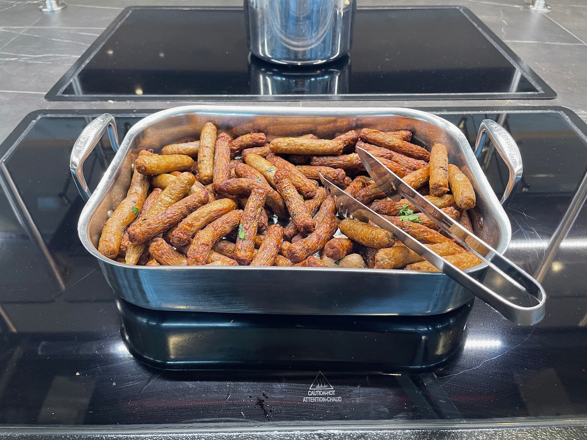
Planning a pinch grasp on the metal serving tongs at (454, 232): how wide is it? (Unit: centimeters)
4.1 cm.
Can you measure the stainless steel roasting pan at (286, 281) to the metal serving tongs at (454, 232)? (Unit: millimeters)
161 mm.
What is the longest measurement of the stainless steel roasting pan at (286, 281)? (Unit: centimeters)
38.4 cm.
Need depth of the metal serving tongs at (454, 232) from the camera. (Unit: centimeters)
54.3 cm.
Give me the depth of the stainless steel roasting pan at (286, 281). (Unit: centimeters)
50.9 cm.
